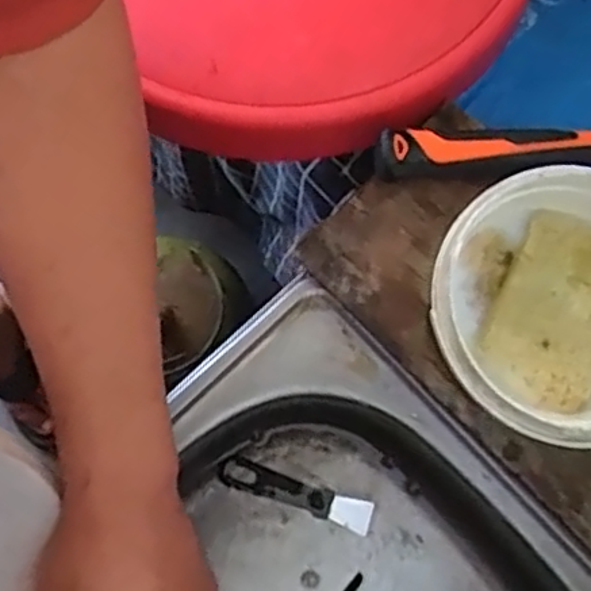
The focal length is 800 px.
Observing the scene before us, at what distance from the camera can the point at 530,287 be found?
435 mm

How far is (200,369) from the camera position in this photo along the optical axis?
551 millimetres

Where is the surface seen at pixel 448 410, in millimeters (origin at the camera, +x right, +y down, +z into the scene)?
(96, 71, 511)

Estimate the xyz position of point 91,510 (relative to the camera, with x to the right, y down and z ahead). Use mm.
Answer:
(-96, 100, 386)

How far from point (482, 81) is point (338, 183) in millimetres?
137

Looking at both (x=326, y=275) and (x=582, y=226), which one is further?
(x=326, y=275)

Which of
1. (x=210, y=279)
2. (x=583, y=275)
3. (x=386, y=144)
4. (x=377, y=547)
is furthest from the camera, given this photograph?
(x=210, y=279)

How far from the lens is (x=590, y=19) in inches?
22.69

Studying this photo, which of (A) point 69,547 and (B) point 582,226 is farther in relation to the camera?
(B) point 582,226

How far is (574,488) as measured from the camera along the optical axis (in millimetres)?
506

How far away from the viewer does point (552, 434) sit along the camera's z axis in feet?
1.262

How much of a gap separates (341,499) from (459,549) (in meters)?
0.098

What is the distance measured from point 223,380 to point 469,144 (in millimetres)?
225

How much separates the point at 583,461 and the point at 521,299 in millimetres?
133

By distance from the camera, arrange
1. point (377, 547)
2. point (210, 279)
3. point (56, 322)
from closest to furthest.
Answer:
point (56, 322), point (377, 547), point (210, 279)

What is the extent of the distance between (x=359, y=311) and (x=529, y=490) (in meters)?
0.150

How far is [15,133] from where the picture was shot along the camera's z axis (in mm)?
325

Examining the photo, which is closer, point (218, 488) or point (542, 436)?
point (542, 436)

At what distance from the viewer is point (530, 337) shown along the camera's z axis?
432 millimetres

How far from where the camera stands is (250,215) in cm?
111.8

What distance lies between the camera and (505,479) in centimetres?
51.1

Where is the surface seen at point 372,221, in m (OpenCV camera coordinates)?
(0.050, -0.049, 0.520)

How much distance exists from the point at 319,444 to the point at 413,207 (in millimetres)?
230
